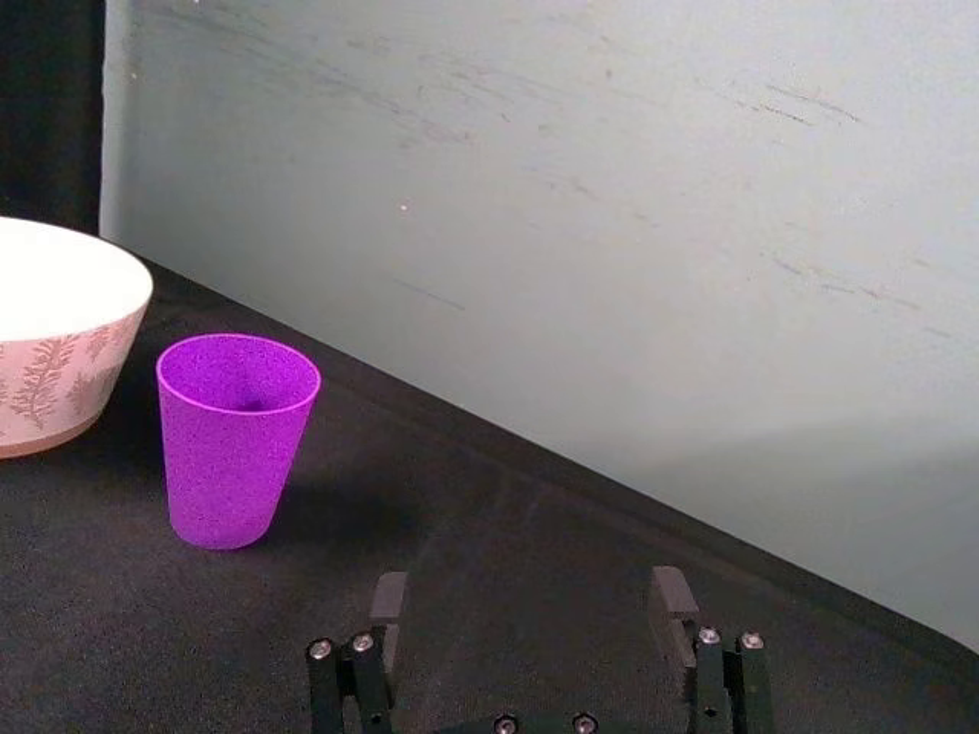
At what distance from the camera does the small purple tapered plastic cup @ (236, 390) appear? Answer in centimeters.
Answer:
Around 28.9 cm.
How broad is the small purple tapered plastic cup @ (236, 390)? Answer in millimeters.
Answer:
Around 55 mm.
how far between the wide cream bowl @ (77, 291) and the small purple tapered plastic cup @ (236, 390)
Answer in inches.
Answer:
Around 5.2 in.
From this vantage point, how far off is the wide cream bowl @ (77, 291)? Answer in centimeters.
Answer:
Around 33.6 cm.
